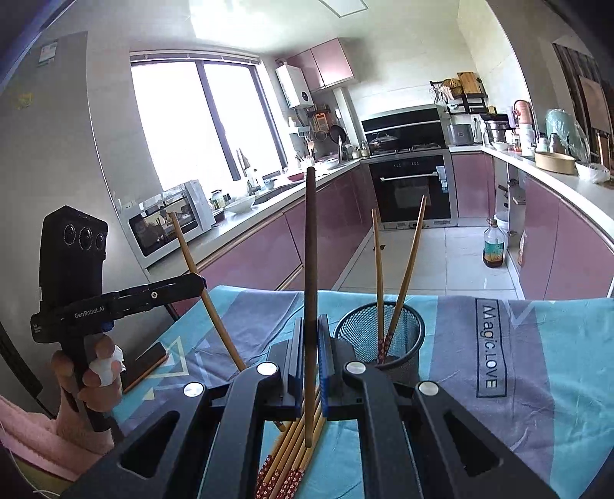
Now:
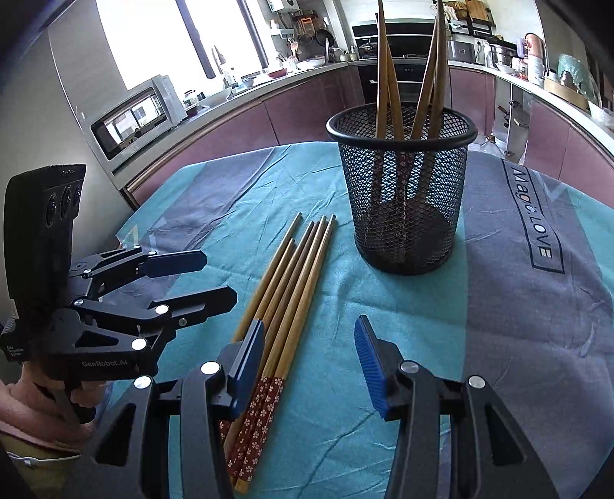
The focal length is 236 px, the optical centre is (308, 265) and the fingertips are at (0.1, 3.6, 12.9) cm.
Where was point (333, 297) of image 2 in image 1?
[335, 425]
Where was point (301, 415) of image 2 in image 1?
[314, 489]
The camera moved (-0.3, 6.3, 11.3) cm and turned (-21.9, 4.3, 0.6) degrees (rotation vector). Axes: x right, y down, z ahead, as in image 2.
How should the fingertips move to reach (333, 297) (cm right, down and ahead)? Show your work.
In image 1: (335, 425)
Lens distortion: too large to triangulate
Estimated depth ≈ 15.9 cm
Right of the camera = (x - centre x) * depth / focal length = (333 - 308) * 15.9 / 236 = 1.7 cm
Down from the camera = (y - centre y) * depth / focal length = (297 - 265) * 15.9 / 236 = 2.2 cm
Offset = (right, down, depth) - fingertips = (1.7, 2.2, 15.9) - (0.1, 3.6, 12.9) = (1.6, -1.4, 3.0) cm
Between the fingers? no
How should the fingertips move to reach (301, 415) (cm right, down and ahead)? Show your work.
In image 1: (314, 489)
Lens distortion: too large to triangulate
Estimated depth ≈ 11.3 cm
Right of the camera ≈ -0.4 cm
Down from the camera ≈ 8.4 cm
Offset = (right, down, depth) - fingertips = (-0.4, 8.4, 11.3) - (0.1, 3.6, 12.9) = (-0.5, 4.8, -1.6) cm
Between the fingers? no
